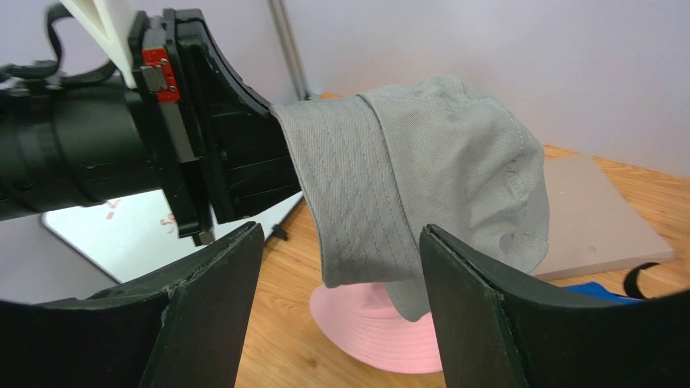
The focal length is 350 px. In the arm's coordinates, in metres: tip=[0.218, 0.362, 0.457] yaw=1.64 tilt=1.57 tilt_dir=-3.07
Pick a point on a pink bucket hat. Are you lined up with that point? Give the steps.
Pink bucket hat: at (391, 343)
Where the gripper would land, going straight down: (346, 257)
Offset right in the picture: about 0.010 m
Offset up in the picture: about 0.039 m, after correcting for the viewing angle (in raw pixels, the point is below the landing spot)
Picture right, in the arm's axes = (cos(yaw), sin(yaw)) = (cos(1.64), sin(1.64)) = (-0.069, 0.998)
Picture up, in the arm's axes = (-sin(yaw), cos(yaw)) = (-0.998, -0.069)
Move = offset right * picture right + offset up * picture up = 0.010 * (-0.069, 0.998) + 0.039 * (-0.998, -0.069) = (-0.040, 0.007) m
Target = tip + move = (0.218, 0.362) + (-0.040, 0.007) = (0.178, 0.369) m
Distance to move = sqrt((-0.040)^2 + 0.007^2) = 0.041 m
Lined up (within 0.02 m)? 0.041 >= 0.02, so no
